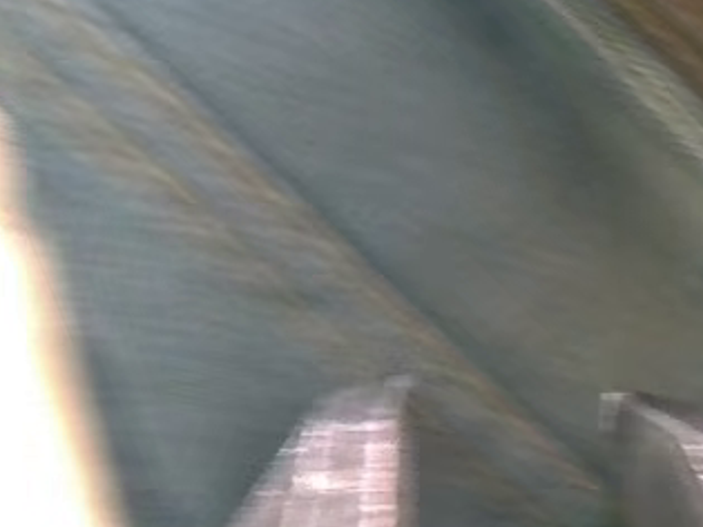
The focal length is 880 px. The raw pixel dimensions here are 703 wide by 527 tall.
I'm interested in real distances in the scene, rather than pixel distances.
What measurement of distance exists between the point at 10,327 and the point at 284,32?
0.06 m

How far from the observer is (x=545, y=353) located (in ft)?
0.35

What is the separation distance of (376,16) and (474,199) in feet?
0.10

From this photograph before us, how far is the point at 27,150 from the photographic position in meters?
0.12

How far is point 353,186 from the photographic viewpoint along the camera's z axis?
11.6cm

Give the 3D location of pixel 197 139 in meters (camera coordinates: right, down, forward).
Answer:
(-0.020, -0.016, 0.119)

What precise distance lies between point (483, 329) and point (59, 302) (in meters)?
0.06

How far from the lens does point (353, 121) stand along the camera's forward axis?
11.8 centimetres

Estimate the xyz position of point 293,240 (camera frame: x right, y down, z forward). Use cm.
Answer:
(-0.7, -0.3, 11.4)

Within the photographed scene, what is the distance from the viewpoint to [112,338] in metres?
0.12

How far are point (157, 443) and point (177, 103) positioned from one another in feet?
0.15

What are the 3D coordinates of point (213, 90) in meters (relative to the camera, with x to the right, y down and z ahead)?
(-0.018, -0.023, 0.121)

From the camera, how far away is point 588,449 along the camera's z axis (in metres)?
0.10

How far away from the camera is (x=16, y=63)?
0.13 m

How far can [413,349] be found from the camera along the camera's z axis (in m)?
0.11

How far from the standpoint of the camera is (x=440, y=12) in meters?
0.12

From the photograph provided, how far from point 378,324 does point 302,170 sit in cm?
2.3
